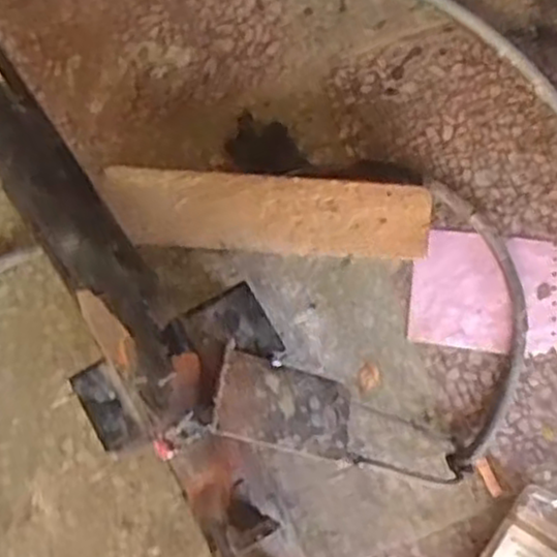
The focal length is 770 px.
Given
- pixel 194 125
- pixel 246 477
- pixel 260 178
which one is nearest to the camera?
pixel 246 477

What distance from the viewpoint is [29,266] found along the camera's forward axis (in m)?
0.70

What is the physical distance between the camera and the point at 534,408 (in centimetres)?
63.8

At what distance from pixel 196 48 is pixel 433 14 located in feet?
0.72

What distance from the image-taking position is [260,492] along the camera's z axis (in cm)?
55.6

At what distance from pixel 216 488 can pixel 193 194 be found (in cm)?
22.7

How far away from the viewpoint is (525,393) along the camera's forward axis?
64.0 cm

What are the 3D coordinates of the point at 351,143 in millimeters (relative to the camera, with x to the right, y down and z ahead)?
(66, -121, 673)

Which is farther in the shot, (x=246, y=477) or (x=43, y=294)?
(x=43, y=294)

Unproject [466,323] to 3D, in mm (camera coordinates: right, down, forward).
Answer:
(160, 38, 648)

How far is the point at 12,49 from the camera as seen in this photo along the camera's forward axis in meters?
0.73

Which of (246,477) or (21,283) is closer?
(246,477)

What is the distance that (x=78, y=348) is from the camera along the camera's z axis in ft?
2.31

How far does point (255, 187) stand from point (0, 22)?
0.31 metres

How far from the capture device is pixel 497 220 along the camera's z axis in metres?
0.65

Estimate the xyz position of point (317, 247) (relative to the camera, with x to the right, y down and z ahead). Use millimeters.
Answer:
(33, -26, 632)

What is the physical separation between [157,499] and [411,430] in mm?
215

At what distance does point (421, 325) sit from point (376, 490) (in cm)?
13.9

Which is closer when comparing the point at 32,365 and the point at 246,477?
the point at 246,477

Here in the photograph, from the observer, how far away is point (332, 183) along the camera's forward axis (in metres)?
0.62

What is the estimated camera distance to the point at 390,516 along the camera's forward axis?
25.58 inches

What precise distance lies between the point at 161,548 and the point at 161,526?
0.02 meters

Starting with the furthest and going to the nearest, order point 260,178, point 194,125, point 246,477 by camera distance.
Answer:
1. point 194,125
2. point 260,178
3. point 246,477
